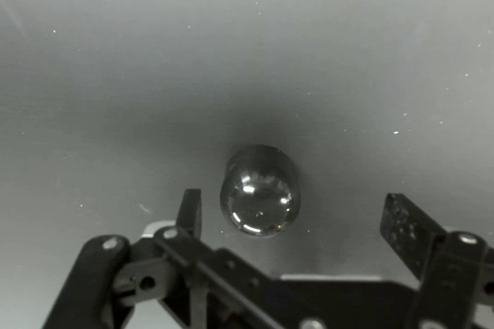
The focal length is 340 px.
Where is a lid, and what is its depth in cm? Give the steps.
Location: (260, 196)
Edges: (221, 190), (299, 190)
Apparent size = 299 - 221 = 78 px
Actual size ≈ 4.8 cm
Distance from the camera = focal length × actual size / apparent size = 340 × 4.8 / 78 = 20.9 cm
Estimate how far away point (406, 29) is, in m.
0.20
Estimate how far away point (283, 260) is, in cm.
27.6
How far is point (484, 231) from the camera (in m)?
0.25
